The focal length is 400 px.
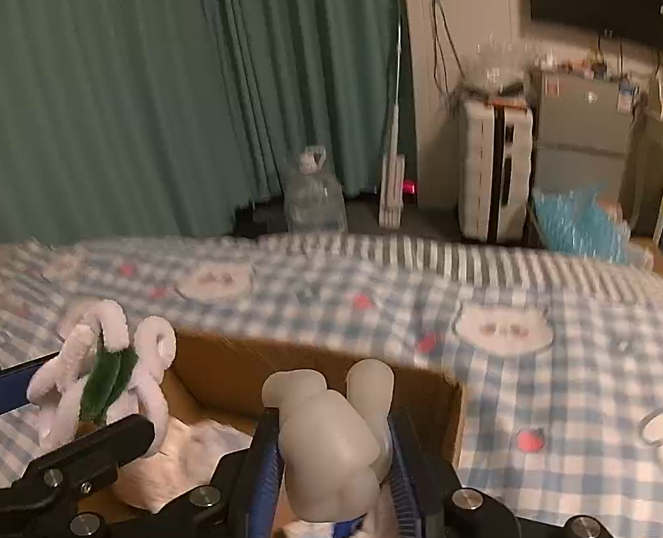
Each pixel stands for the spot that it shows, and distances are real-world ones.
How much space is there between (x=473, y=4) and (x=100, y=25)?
150.1cm

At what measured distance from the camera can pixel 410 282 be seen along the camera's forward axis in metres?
0.439

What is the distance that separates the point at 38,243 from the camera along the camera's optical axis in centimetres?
68.6

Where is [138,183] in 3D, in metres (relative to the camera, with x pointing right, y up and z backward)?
(-0.727, 0.343, -1.391)

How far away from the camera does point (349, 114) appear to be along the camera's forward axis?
6.402 ft

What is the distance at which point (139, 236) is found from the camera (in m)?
1.420

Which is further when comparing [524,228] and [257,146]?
[257,146]

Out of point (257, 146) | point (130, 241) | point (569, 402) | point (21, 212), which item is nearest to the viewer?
point (569, 402)

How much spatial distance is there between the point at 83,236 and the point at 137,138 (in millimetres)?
435

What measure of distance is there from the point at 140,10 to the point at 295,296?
4.963 ft

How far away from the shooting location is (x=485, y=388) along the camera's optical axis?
29.9 centimetres

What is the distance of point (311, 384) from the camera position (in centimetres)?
11.4

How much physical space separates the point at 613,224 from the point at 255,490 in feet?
4.594

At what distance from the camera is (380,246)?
51.2 centimetres

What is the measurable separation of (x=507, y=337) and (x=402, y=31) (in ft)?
5.808

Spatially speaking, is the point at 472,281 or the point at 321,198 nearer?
the point at 472,281

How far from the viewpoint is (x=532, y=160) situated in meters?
1.416

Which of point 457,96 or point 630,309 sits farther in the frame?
point 457,96

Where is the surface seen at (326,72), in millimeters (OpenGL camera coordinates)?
(-24, 993, -1857)

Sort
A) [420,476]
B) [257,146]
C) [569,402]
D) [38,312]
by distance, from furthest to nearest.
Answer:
[257,146], [38,312], [569,402], [420,476]

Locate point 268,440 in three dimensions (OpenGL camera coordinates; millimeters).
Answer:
(-16, -43, -96)

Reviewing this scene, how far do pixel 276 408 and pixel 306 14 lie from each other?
6.782 ft

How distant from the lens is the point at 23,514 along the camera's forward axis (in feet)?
0.245
